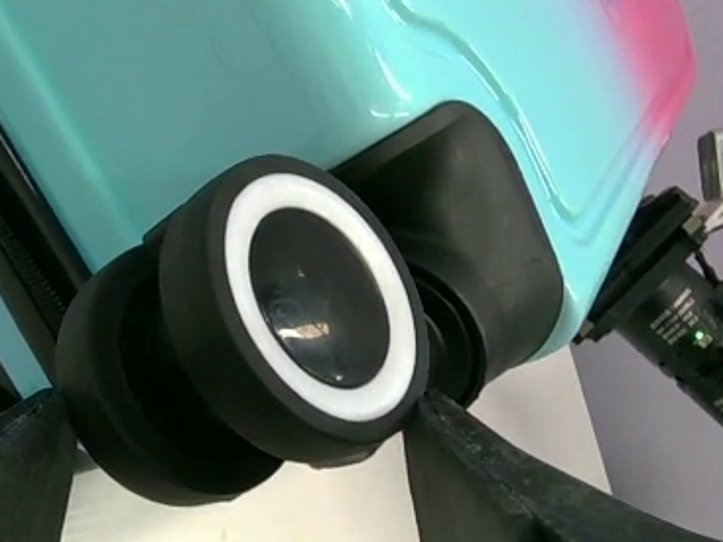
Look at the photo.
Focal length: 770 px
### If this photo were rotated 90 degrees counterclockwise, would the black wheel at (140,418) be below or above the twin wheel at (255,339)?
Below

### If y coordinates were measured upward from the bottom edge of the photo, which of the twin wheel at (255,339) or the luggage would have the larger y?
The luggage

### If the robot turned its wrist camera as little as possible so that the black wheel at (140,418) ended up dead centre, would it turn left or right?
Left

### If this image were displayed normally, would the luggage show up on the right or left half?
Left

